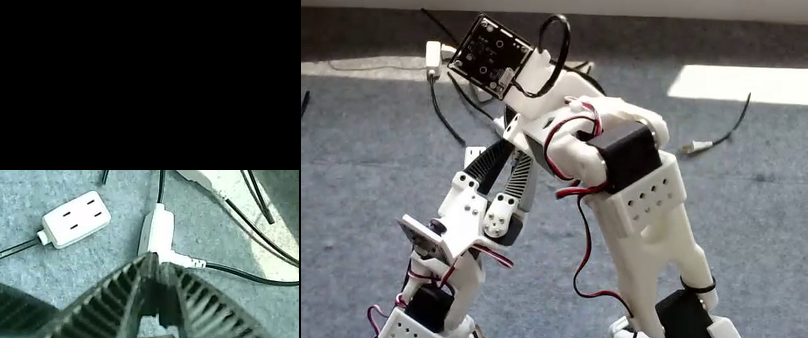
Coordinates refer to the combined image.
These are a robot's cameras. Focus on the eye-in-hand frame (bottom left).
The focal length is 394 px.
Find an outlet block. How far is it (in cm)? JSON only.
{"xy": [76, 217], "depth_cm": 29.1}
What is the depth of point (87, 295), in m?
0.10
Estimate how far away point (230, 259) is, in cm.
34.6
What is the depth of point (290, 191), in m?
0.39
